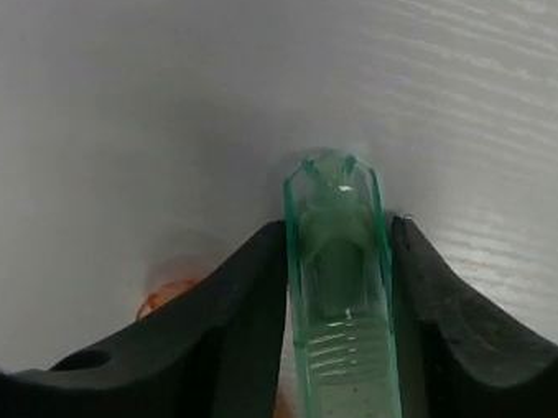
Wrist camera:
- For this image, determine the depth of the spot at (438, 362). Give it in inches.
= 2.9
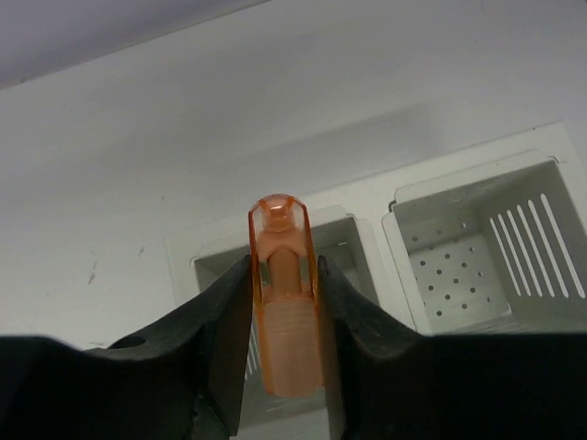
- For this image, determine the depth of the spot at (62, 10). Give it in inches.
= 12.3
